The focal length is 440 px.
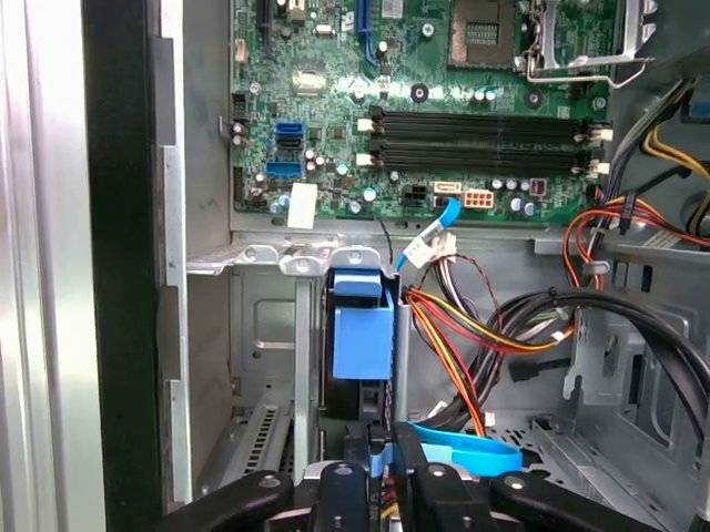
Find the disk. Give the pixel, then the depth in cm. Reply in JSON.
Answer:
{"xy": [364, 334], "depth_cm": 15.7}

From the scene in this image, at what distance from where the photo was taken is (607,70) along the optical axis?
0.895 ft

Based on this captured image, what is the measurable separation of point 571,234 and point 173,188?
0.260m

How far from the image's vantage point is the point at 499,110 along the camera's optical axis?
286 mm

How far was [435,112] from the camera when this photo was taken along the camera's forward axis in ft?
0.922

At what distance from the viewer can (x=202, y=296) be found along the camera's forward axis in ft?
0.790

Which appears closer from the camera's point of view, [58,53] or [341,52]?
[58,53]

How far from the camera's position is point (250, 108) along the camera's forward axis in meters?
0.278

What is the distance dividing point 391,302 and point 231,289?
0.587ft

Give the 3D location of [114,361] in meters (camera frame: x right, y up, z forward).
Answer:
(-0.077, -0.029, 0.139)

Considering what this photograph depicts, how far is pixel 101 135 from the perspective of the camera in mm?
130

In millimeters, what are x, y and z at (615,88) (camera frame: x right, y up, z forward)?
(160, 114, 268)

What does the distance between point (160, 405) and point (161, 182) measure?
0.073 meters

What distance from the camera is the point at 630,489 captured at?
0.252 metres

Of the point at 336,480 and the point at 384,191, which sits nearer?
the point at 336,480

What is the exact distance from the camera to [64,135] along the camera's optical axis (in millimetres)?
131

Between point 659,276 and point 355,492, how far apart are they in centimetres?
22.4

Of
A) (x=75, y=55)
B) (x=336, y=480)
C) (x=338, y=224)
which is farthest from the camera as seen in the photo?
(x=338, y=224)

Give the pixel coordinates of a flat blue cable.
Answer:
[467, 448]
